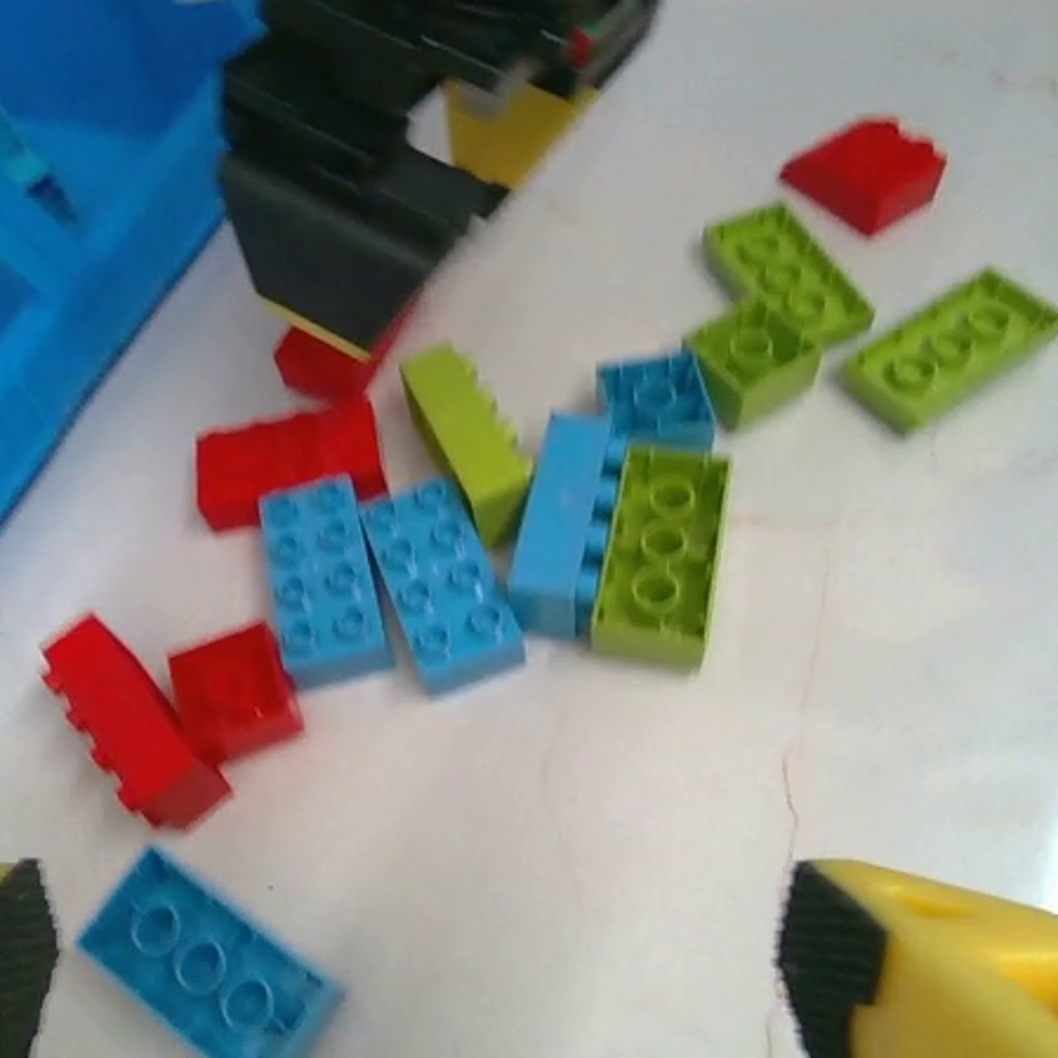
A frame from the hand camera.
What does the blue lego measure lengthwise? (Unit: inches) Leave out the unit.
2.5
